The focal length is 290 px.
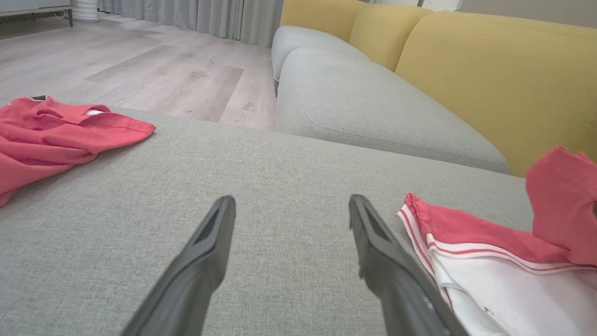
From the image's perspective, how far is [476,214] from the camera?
0.333 m

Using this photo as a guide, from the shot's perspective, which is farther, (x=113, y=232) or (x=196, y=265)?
(x=113, y=232)

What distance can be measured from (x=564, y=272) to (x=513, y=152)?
0.658 meters

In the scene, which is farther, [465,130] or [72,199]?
[465,130]

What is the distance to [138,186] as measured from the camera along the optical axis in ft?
0.832

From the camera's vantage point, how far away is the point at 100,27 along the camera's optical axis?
2521 millimetres

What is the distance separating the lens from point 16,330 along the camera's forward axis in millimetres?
140

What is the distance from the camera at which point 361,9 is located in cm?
255.6

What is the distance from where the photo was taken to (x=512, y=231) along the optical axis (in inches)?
10.45

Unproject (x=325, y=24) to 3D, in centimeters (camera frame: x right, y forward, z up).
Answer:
(24.5, 265.9, 130.2)

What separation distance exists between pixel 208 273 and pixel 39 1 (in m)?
2.804

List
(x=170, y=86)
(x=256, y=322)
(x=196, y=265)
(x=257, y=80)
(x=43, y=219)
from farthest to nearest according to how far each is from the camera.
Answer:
(x=257, y=80)
(x=170, y=86)
(x=43, y=219)
(x=256, y=322)
(x=196, y=265)

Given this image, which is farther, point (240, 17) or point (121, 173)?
point (240, 17)

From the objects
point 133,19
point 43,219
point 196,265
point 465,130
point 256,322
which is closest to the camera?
point 196,265

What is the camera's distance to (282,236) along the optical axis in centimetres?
23.7

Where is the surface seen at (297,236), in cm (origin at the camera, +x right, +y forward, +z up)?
(0.0, 24.0, -5.8)

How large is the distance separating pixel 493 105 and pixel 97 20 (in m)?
3.414

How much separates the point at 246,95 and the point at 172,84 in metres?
0.419

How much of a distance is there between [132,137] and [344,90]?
611 mm

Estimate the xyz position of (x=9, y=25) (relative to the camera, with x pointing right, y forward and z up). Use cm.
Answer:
(-212.1, 198.3, 105.7)

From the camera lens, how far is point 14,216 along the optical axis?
19.9cm

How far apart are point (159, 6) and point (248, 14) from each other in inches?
39.95

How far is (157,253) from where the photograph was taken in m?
0.198
